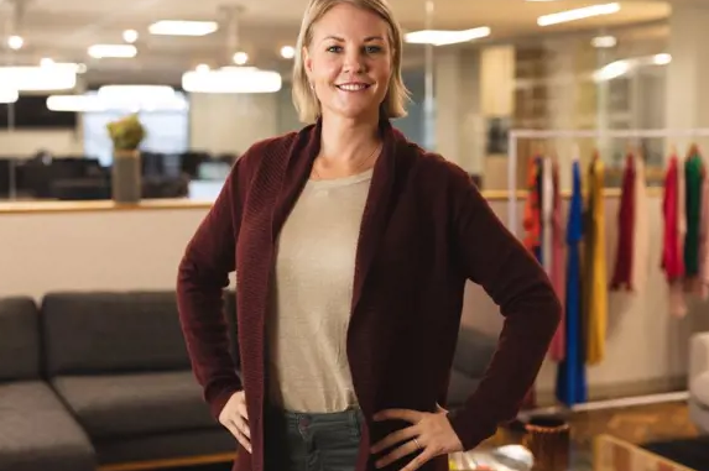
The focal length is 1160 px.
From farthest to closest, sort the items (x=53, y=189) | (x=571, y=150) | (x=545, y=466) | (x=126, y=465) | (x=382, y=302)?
(x=571, y=150) → (x=53, y=189) → (x=126, y=465) → (x=545, y=466) → (x=382, y=302)

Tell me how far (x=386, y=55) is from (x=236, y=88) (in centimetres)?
422

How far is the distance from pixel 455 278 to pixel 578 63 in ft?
16.5

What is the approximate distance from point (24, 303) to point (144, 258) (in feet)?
2.18

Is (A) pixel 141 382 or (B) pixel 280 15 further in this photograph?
(B) pixel 280 15

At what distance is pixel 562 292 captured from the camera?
5.67m

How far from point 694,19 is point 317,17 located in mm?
5452

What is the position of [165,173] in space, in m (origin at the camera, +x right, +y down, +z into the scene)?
(-0.92, -0.30, 5.65)

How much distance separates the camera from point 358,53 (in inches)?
62.2

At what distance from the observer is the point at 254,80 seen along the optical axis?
575cm

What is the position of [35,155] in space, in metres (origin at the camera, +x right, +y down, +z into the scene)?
(-1.47, -0.37, 5.35)

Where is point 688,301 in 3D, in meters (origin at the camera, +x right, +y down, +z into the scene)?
(1.86, 0.36, 6.47)

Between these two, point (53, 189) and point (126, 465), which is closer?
point (126, 465)

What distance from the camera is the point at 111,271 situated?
539 centimetres

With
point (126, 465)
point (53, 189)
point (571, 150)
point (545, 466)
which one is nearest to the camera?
point (545, 466)

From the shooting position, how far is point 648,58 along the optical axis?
6.50m

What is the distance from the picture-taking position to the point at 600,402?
6.05 metres

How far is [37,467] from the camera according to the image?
3.88m

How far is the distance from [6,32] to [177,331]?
157 cm

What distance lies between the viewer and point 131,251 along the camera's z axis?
5.42 m

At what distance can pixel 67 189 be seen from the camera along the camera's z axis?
544 centimetres

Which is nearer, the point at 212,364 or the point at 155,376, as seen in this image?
the point at 212,364

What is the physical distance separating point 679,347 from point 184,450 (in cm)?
319
